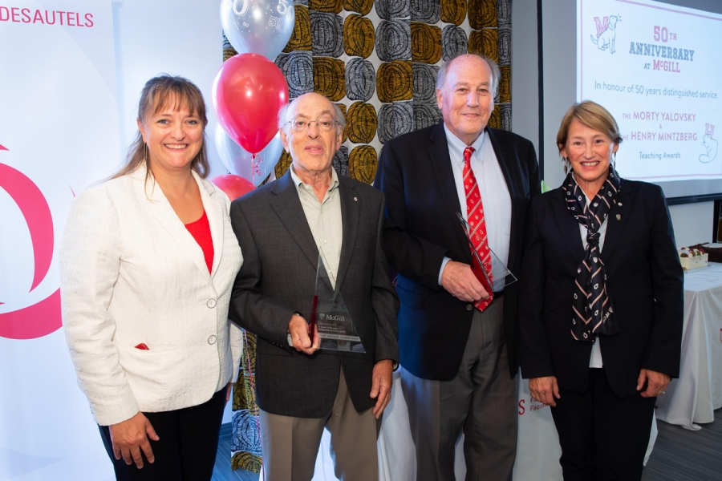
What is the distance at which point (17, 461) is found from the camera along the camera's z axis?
2.48 meters

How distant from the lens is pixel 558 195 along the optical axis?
1.89 m

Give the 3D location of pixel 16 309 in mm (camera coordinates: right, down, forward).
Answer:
(-1643, 327, 2455)

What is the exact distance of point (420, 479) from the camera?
6.85 ft

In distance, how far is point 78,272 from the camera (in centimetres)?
133

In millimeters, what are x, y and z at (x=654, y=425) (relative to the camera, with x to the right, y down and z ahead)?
(1661, 1047, 2916)

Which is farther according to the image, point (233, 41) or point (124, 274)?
point (233, 41)

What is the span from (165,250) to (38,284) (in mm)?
1481

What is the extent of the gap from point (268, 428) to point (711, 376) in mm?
3181

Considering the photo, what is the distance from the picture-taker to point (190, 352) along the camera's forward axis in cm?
146

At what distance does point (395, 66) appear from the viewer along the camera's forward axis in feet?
12.8

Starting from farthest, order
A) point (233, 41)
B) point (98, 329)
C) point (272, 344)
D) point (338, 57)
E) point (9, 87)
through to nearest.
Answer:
point (338, 57) → point (233, 41) → point (9, 87) → point (272, 344) → point (98, 329)

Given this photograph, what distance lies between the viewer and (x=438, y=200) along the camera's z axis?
198cm

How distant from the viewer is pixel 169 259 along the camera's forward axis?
142 centimetres

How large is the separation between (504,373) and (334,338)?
2.77 ft

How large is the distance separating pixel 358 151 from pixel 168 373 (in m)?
2.64

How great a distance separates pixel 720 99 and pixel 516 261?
14.2 ft

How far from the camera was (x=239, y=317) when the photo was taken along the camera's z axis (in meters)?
1.62

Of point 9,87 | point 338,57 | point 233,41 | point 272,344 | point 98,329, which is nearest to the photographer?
point 98,329

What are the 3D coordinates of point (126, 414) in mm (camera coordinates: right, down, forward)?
(-617, 457, 1354)

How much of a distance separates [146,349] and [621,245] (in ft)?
5.04

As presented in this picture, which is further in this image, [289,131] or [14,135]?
[14,135]

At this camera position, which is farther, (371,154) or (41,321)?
(371,154)
